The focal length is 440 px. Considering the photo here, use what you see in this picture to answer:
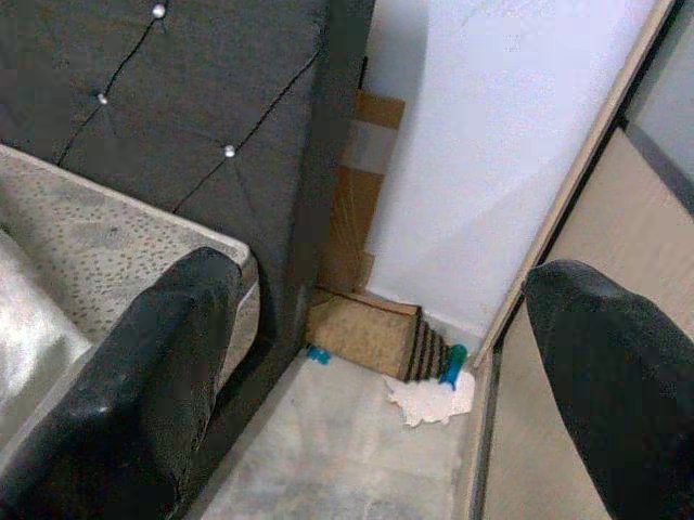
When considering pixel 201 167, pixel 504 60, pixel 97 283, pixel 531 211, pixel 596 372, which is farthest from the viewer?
pixel 531 211

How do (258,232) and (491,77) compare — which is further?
(491,77)

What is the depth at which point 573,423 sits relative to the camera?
8.3 cm

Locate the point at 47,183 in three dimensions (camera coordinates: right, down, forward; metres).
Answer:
(-0.595, -0.139, 0.873)

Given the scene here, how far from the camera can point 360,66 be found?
79.6 cm

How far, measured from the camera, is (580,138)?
37.69 inches

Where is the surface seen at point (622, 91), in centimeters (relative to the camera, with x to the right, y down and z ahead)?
(53.6, -31.5, 85.4)

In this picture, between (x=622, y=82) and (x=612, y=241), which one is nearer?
(x=612, y=241)

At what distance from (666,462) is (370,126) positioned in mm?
1050

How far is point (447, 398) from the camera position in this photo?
1.11 m

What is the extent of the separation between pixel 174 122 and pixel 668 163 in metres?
0.76

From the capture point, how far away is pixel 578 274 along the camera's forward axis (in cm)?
9.0

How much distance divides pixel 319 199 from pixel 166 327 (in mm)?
801

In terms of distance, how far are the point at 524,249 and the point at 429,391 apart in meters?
0.43

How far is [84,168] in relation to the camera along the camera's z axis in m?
0.90

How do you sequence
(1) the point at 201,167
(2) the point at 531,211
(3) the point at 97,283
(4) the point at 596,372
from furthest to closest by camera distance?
(2) the point at 531,211 → (1) the point at 201,167 → (3) the point at 97,283 → (4) the point at 596,372

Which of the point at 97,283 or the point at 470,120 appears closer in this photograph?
the point at 97,283

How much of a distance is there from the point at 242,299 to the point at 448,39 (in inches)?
27.91

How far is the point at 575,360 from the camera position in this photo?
0.270 feet

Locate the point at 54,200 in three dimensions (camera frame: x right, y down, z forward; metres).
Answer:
(-0.551, -0.100, 0.829)

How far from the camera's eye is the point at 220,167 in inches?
30.72

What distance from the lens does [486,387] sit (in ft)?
3.53

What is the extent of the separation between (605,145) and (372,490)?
844 millimetres
